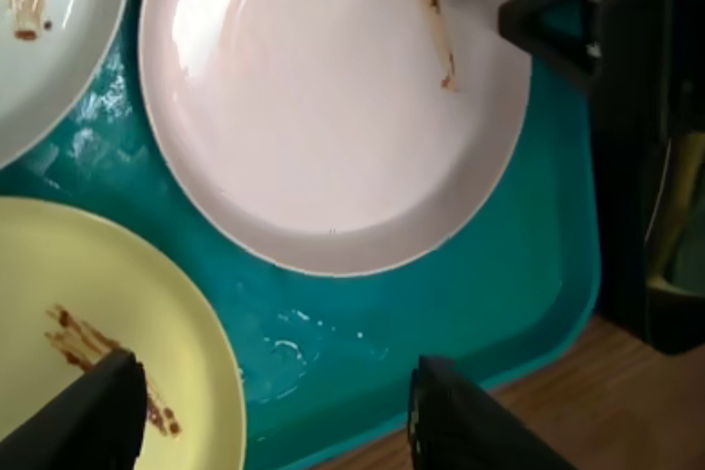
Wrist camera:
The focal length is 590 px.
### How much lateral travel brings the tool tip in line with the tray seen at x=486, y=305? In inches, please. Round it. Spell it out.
four inches right

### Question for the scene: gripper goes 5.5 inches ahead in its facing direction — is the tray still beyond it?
yes

